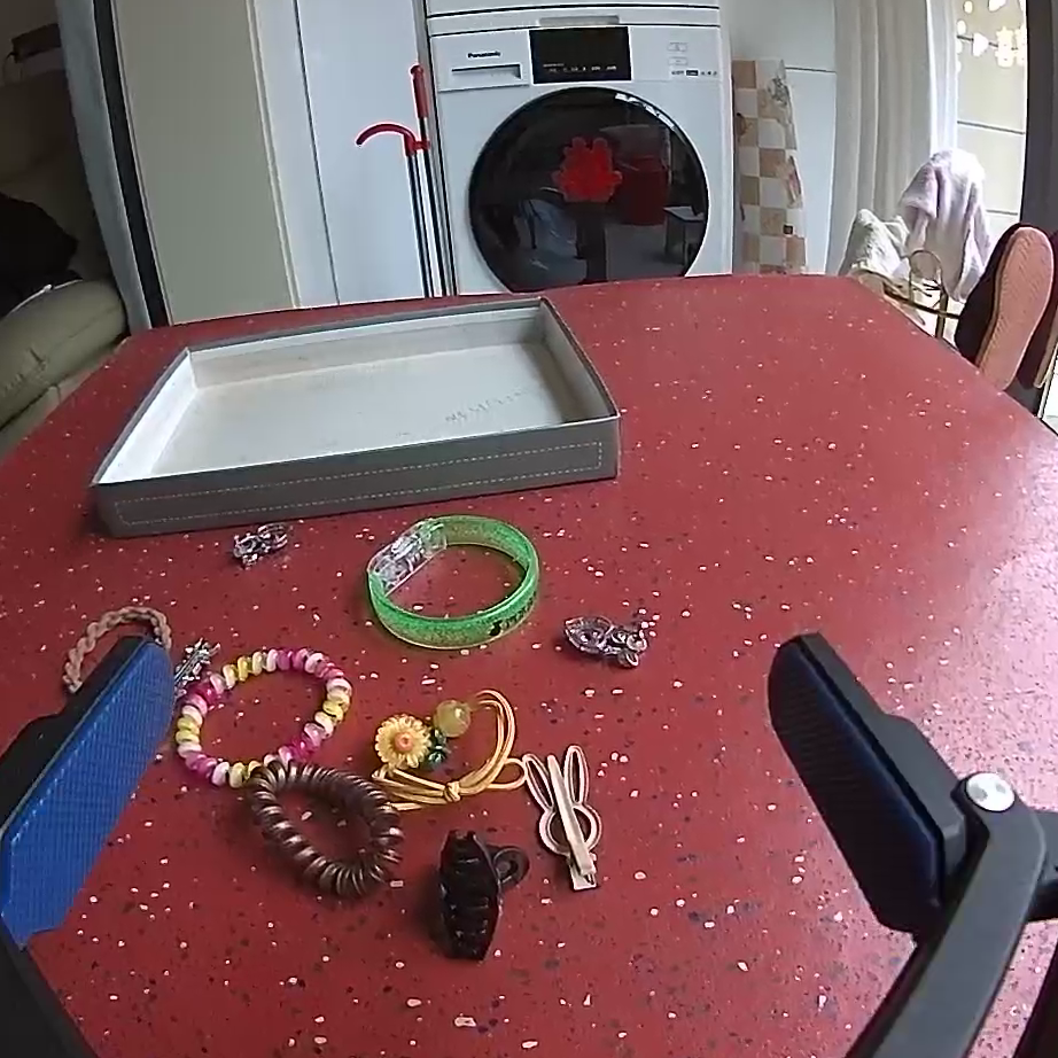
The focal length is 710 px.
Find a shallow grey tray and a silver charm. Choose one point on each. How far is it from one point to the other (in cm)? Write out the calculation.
Shallow grey tray: at (483, 396), depth ≈ 47.6 cm
Silver charm: at (591, 633), depth ≈ 27.2 cm
Difference across the image ≈ 11.4 cm
Depth difference = 47.6 − 27.2 = 20.4 cm
Total distance = √(difference across the image² + depth difference²) = √(11.4² + 20.4²) = 23.4 cm
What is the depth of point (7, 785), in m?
0.064
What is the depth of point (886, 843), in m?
0.064
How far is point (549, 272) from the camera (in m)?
1.461
